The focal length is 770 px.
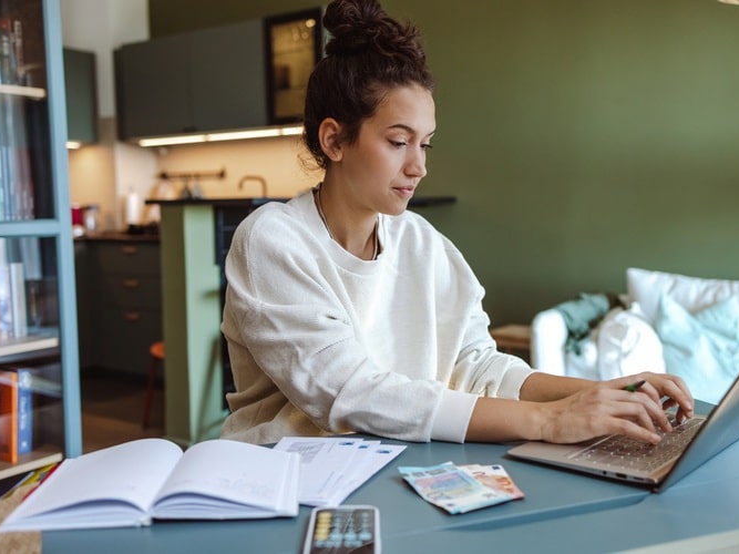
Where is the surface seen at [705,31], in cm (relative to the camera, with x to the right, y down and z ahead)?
(143, -105, 326)

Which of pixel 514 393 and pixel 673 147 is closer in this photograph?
pixel 514 393

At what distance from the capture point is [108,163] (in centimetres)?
549

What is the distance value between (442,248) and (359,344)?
34 cm

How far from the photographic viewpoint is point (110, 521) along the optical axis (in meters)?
0.78

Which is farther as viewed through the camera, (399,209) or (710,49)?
(710,49)

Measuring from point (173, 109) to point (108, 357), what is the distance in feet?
5.61

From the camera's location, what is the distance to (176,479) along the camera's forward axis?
2.66 ft

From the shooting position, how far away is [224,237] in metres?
3.44

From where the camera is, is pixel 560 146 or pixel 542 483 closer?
pixel 542 483

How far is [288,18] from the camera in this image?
436 centimetres

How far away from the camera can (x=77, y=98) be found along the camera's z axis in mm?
5255

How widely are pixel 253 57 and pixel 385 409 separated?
3.84m

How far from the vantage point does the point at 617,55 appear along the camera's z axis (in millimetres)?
3499

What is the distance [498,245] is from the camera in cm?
393

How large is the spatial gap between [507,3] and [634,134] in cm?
93

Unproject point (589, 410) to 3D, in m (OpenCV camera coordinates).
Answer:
(0.29, 0.18, 1.02)

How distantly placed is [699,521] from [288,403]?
2.19 feet

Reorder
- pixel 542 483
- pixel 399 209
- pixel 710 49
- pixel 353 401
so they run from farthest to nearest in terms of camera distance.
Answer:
pixel 710 49
pixel 399 209
pixel 353 401
pixel 542 483

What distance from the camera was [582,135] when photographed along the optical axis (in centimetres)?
362

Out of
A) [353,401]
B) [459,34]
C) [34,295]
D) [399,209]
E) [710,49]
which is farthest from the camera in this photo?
[459,34]

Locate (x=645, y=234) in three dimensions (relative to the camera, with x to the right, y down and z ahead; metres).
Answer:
(1.25, -0.19, 3.48)

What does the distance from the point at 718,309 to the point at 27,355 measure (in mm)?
2340
